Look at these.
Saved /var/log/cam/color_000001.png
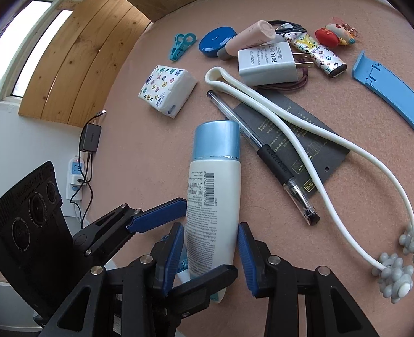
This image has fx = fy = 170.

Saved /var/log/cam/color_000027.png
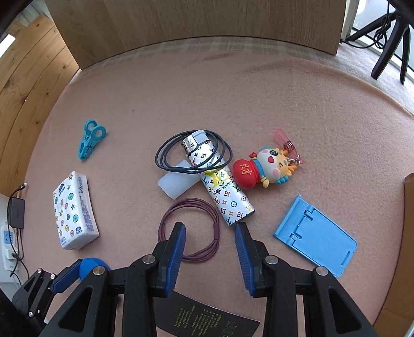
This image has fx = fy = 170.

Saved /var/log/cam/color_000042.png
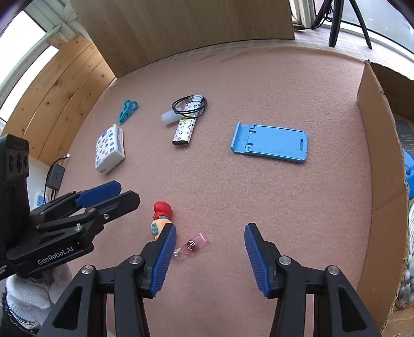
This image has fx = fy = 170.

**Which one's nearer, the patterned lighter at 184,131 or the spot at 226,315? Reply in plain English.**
Comparing the patterned lighter at 184,131 and the spot at 226,315, the smaller distance from the camera belongs to the spot at 226,315.

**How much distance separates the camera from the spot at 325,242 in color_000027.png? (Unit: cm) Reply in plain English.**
The distance from the camera to the spot at 325,242 in color_000027.png is 10.0 cm.

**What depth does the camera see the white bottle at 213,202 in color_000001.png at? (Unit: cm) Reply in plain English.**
Relative to the camera, the white bottle at 213,202 in color_000001.png sits at a depth of 11.3 cm.

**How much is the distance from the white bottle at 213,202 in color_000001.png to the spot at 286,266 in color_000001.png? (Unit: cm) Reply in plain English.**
From the white bottle at 213,202 in color_000001.png to the spot at 286,266 in color_000001.png it is 6.3 cm.

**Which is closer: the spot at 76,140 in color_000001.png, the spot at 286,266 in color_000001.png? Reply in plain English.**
Between the spot at 76,140 in color_000001.png and the spot at 286,266 in color_000001.png, the one closer to the camera is the spot at 286,266 in color_000001.png.

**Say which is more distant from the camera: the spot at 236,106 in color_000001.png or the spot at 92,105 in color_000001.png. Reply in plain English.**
Of the two, the spot at 236,106 in color_000001.png and the spot at 92,105 in color_000001.png, the farther is the spot at 92,105 in color_000001.png.

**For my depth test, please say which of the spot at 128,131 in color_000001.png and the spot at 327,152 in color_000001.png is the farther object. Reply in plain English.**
Checking the spot at 128,131 in color_000001.png against the spot at 327,152 in color_000001.png, the farther from the camera turns out to be the spot at 128,131 in color_000001.png.

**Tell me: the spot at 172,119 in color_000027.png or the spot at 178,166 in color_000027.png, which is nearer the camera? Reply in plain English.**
When the spot at 172,119 in color_000027.png and the spot at 178,166 in color_000027.png are compared by distance to the camera, the closer is the spot at 178,166 in color_000027.png.

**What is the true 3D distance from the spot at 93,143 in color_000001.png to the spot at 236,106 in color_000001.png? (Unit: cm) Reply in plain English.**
Taking depth into account, the spot at 93,143 in color_000001.png and the spot at 236,106 in color_000001.png are 36.0 cm apart.

